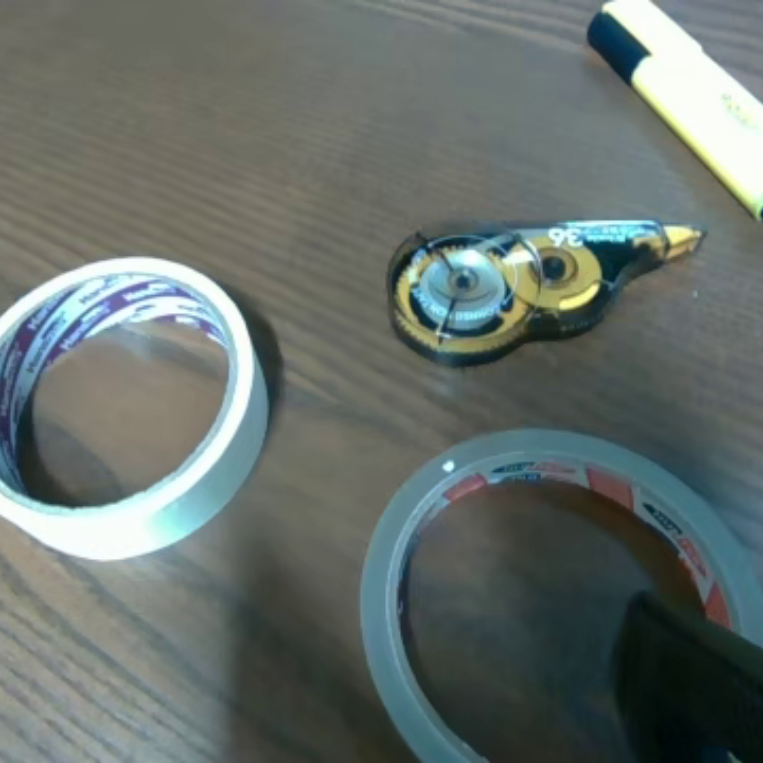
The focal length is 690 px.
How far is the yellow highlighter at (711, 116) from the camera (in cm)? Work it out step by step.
Real span ≈ 2.7 cm
Edges: (687, 143), (740, 85)
Span in pixels = √((740 − 687)² + (143 − 85)²) = 79 px
Depth = focal length × real span / span in pixels = 690 × 2.7 / 79 = 23.6 cm
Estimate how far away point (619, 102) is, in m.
0.26
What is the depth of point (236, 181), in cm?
26.6
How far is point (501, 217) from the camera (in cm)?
23.8
